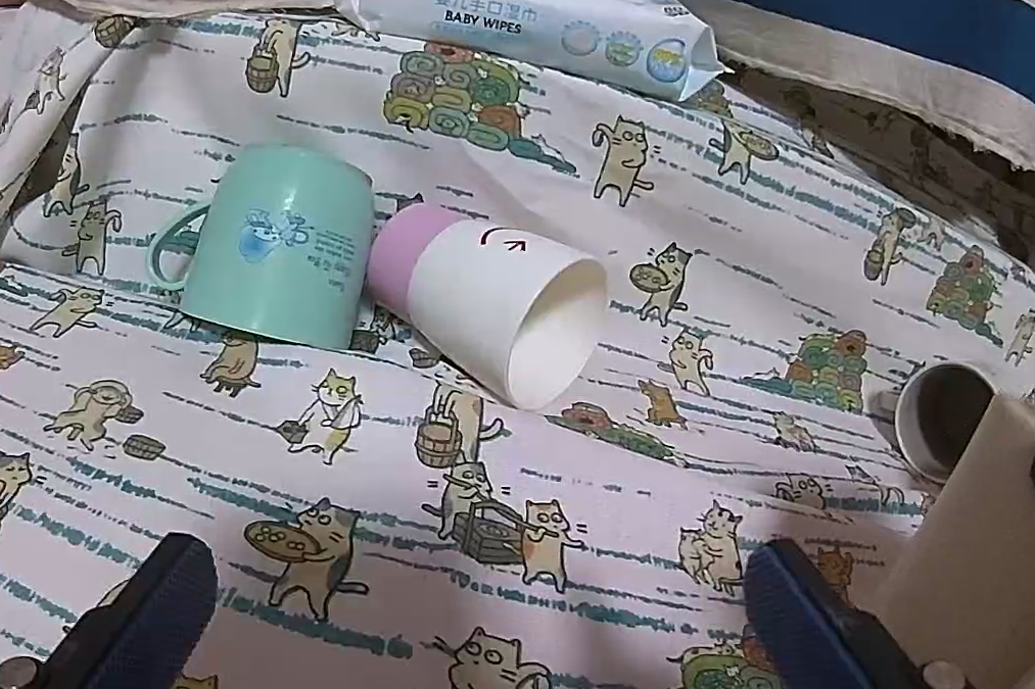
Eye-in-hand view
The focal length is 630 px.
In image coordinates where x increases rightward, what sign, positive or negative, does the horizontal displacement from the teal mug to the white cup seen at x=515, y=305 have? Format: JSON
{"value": "positive"}

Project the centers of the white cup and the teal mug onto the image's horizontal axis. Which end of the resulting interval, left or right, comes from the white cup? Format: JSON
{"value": "right"}

